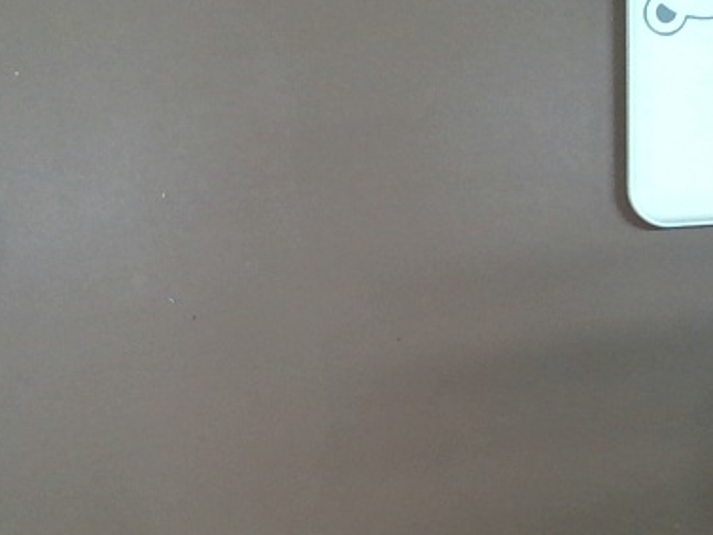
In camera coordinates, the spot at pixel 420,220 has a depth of 24.1 in.
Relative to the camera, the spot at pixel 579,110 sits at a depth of 24.3 in.
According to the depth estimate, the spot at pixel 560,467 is 25.0 in from the camera.
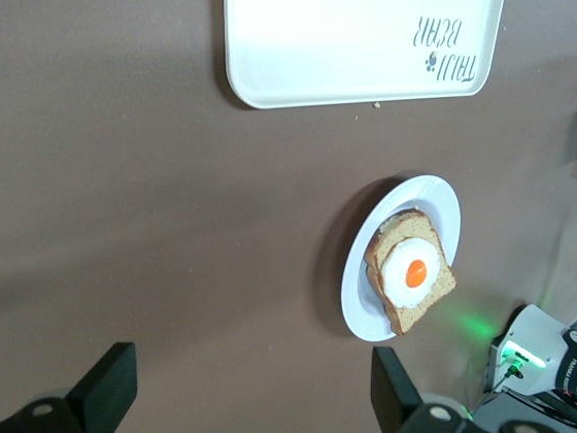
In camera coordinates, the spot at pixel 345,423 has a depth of 23.4 in.
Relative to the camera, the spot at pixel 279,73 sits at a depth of 13.6 in.
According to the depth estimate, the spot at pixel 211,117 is 12.7 in from the camera.
